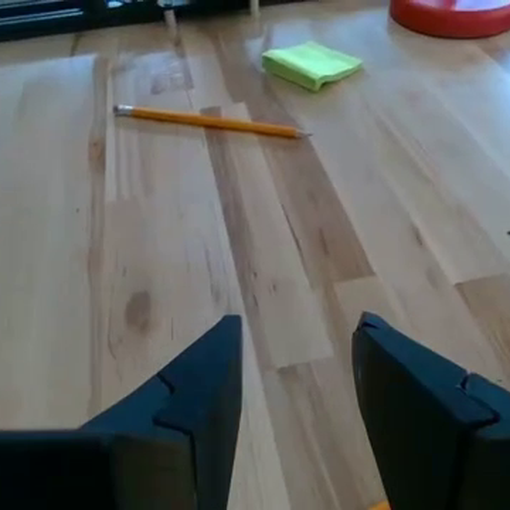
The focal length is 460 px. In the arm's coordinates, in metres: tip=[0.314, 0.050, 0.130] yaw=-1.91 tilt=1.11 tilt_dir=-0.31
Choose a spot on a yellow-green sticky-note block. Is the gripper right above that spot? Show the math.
Yellow-green sticky-note block: at (313, 64)
Going straight down, the gripper lands at: (303, 508)
Offset right in the picture: about 0.035 m
Offset up in the picture: about 0.395 m
Picture right, in the arm's axes = (cos(yaw), sin(yaw)) = (cos(-1.91), sin(-1.91)) = (-0.333, -0.943)
Picture up, in the arm's axes = (-sin(yaw), cos(yaw)) = (0.943, -0.333)
Move = offset right * picture right + offset up * picture up = 0.035 * (-0.333, -0.943) + 0.395 * (0.943, -0.333) = (0.361, -0.165) m
Target = tip + move = (0.314, 0.050) + (0.361, -0.165) = (0.675, -0.115) m
Distance to move = sqrt(0.361^2 + (-0.165)^2) = 0.397 m
Lined up (within 0.02 m)? 0.397 >= 0.02, so no
